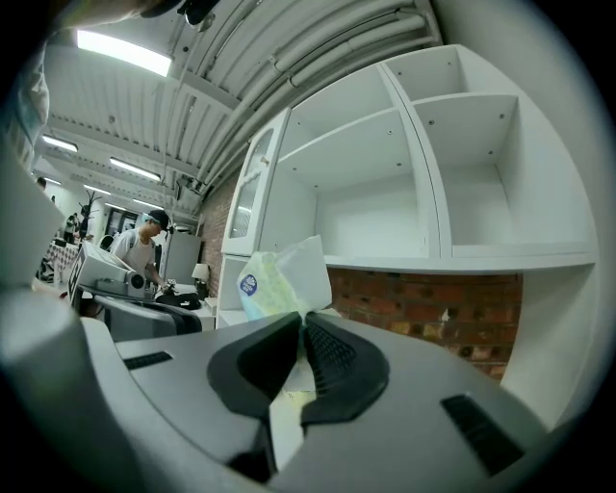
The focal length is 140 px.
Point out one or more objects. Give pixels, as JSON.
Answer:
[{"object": "pack", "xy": [282, 279]}, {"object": "person", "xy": [145, 243]}]

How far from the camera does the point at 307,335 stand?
0.337ft

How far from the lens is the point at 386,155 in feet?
1.14

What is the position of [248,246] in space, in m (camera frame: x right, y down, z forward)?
(-0.168, 0.014, 0.413)

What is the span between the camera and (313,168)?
46.7cm

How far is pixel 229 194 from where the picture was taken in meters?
1.82

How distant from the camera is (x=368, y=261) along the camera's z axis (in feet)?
0.68

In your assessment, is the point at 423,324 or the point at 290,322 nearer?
the point at 290,322

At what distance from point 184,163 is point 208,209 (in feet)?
3.73

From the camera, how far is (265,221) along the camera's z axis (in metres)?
0.42

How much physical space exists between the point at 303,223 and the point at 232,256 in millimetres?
307

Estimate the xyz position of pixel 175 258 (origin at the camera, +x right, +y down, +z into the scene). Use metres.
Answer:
(-2.045, 0.255, 1.828)

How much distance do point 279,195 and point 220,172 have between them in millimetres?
2185

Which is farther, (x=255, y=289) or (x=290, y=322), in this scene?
(x=255, y=289)

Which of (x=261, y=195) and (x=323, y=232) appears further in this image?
(x=323, y=232)

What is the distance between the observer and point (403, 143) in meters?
0.29

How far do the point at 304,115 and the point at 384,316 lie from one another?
862 millimetres

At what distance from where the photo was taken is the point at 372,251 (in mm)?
437
